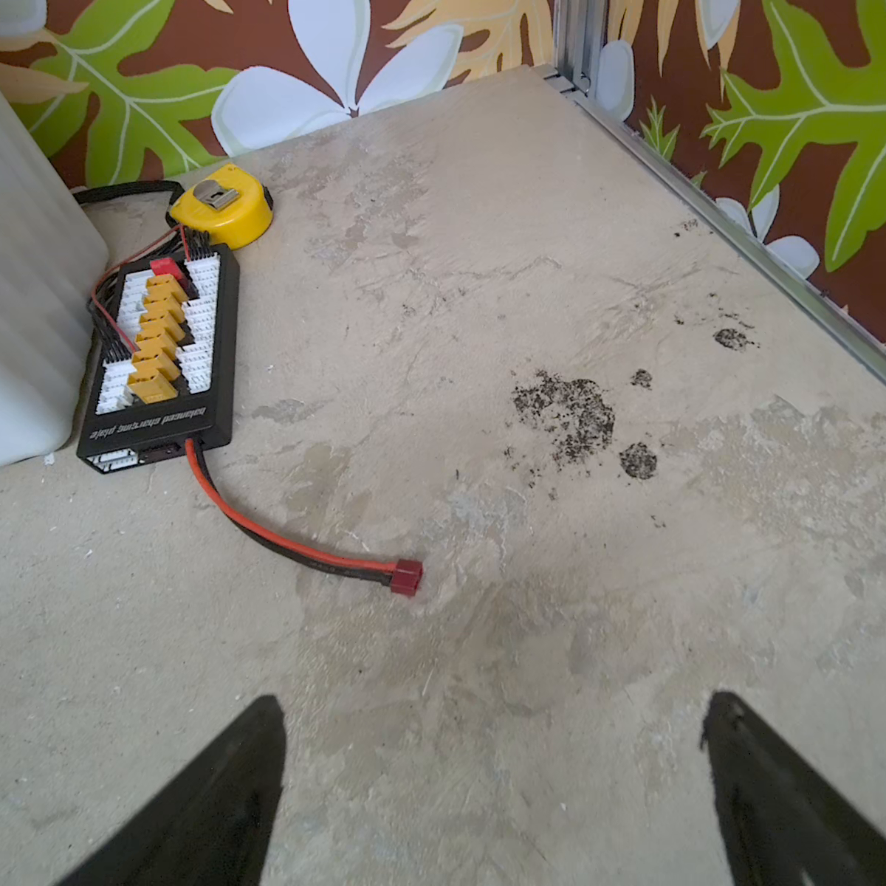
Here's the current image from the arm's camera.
If an object sitting exactly at the photo's centre swapped places with the black charging board at column 160, row 360, which way would that object move, right or left? Left.
Imagine arms parked at each side of the frame. Which arm, left or right, would need to stretch less to reach the yellow tape measure at column 223, row 205? Left.
Suppose someone pokes the yellow tape measure at column 223, row 205 so it slides right in the picture; does it go away from the centre or toward the centre of the frame? Toward the centre.
